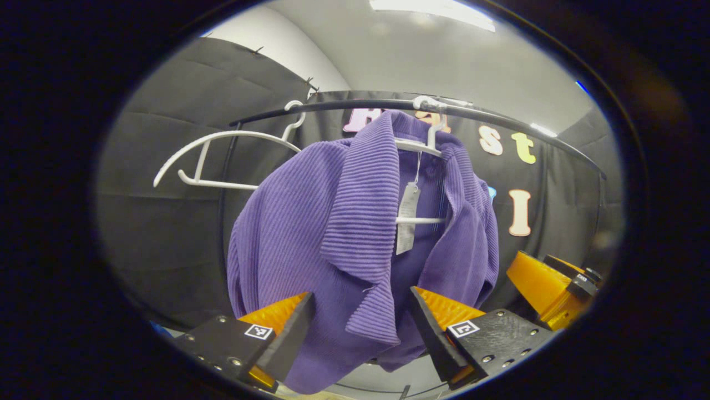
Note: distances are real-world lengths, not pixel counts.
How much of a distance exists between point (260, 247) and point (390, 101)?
0.275 metres

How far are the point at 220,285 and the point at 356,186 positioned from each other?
1.119 metres

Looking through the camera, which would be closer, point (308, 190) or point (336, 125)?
point (308, 190)

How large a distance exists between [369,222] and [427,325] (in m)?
0.093

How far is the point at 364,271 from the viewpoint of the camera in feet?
0.379

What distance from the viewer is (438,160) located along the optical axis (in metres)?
0.219

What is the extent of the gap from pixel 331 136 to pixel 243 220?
3.313ft

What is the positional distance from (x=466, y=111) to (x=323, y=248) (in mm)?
281

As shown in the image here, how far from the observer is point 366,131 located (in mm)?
166

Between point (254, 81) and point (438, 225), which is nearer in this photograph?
point (438, 225)

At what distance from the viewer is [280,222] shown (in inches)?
5.55

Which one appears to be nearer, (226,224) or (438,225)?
(438,225)

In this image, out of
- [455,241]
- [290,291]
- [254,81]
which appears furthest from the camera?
[254,81]

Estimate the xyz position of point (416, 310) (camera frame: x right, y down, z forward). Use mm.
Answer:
(49, 98, 110)

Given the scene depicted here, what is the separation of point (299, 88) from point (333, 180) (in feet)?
4.559

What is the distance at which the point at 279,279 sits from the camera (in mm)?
134

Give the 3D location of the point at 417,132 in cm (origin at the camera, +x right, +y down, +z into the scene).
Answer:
(8.5, -10.6, 21.1)

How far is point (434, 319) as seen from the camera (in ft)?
0.273

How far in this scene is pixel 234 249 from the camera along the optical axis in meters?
0.138

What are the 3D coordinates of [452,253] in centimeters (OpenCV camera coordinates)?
(11.9, 7.2, 18.5)

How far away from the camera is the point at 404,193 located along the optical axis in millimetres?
218

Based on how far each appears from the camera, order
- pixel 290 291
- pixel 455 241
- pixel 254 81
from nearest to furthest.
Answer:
1. pixel 290 291
2. pixel 455 241
3. pixel 254 81

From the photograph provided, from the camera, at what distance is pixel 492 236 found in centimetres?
22.0
